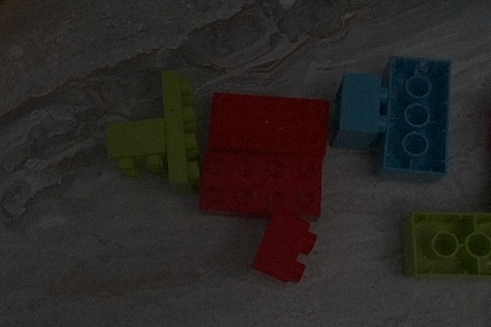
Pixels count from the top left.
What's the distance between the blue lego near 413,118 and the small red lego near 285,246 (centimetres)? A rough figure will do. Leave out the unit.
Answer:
10
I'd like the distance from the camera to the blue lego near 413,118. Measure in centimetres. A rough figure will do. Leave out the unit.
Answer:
28
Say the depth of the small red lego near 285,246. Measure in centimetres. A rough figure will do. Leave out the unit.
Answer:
25
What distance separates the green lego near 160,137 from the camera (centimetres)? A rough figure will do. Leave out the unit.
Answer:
27
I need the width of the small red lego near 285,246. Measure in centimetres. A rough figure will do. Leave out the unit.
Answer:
2
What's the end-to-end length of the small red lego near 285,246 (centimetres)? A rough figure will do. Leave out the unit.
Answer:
3
